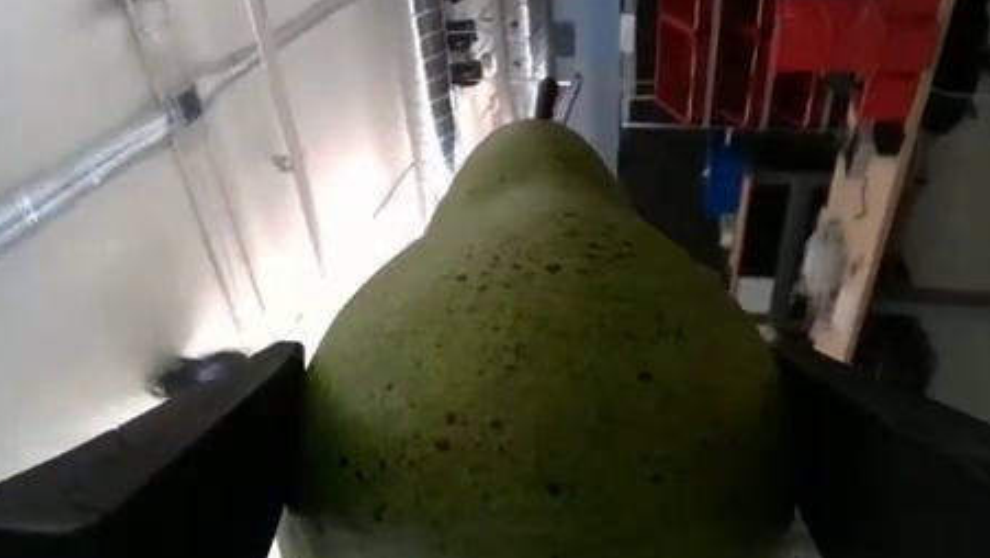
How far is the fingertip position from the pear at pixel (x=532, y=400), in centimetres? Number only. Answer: 2.9
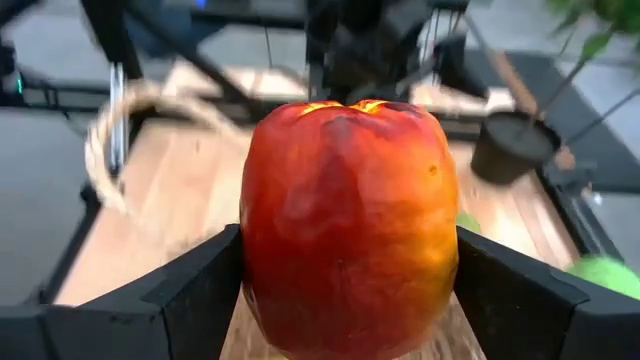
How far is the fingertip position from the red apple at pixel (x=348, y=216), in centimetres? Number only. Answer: 3.6
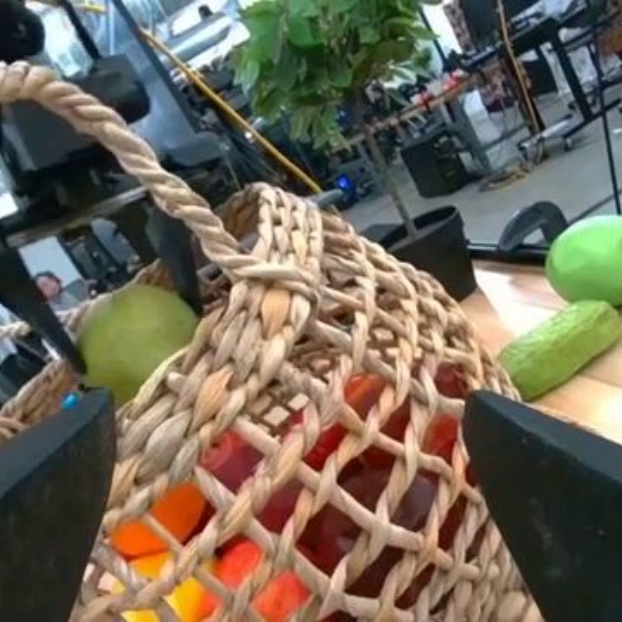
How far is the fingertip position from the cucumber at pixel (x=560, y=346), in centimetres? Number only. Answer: 40.2
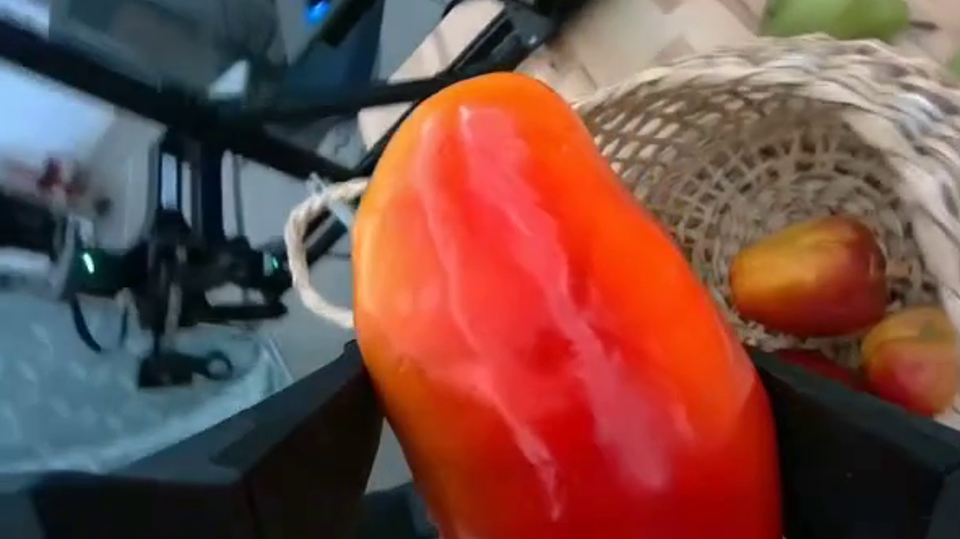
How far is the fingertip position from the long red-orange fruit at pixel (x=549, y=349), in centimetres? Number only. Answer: 3.5
